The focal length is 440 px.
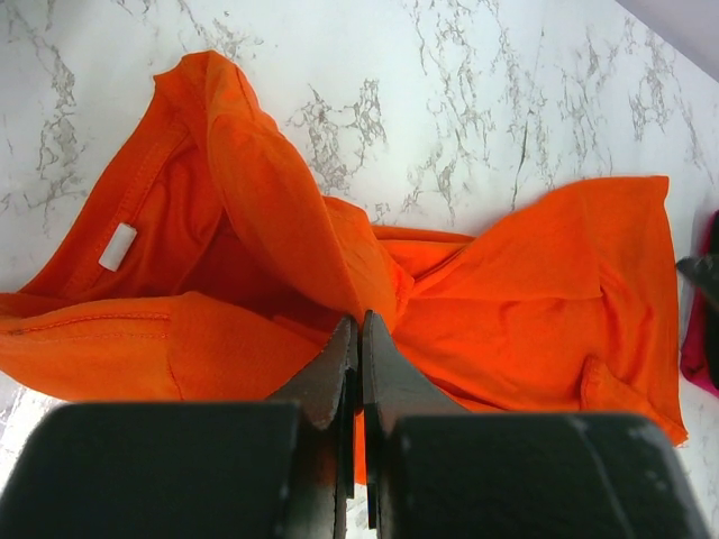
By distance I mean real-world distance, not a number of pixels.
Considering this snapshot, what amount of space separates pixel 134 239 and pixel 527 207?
0.305 meters

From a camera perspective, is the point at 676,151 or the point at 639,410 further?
the point at 676,151

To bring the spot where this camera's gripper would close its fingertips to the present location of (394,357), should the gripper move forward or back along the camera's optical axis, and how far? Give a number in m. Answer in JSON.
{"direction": "back", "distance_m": 0.046}

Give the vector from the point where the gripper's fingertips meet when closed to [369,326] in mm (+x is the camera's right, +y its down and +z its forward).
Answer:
(3, -2, -20)

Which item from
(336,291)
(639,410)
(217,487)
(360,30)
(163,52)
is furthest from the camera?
(639,410)

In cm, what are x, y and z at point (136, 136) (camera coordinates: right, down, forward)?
(-13.4, -7.9, 25.5)

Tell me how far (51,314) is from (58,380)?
0.036m

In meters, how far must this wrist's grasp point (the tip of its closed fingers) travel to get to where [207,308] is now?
0.092

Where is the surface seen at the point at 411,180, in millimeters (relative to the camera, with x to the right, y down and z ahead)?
(36, -71, 343)

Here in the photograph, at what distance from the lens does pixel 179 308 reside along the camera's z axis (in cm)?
20.5

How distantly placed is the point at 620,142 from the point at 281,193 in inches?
16.17

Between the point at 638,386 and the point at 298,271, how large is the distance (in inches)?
15.33

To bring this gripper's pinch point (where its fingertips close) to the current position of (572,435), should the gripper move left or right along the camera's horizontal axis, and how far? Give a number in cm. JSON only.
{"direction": "right", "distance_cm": 1.7}

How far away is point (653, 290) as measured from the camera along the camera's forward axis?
441mm

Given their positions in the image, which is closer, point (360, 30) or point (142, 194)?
point (142, 194)

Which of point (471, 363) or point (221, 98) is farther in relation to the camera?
point (471, 363)

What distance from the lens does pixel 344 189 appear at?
318 millimetres

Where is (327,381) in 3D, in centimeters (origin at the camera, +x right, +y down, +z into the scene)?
(-0.8, 2.2, 9.0)

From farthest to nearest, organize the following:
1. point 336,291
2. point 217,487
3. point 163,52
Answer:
point 163,52
point 336,291
point 217,487

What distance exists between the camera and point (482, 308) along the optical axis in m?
0.358

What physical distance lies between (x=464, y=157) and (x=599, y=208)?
155 mm

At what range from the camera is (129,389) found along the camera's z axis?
0.706 ft

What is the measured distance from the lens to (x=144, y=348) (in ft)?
0.669

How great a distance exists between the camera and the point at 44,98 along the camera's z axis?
244 mm

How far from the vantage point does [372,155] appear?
329mm

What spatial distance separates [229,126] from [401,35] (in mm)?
203

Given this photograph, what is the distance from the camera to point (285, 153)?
0.200m
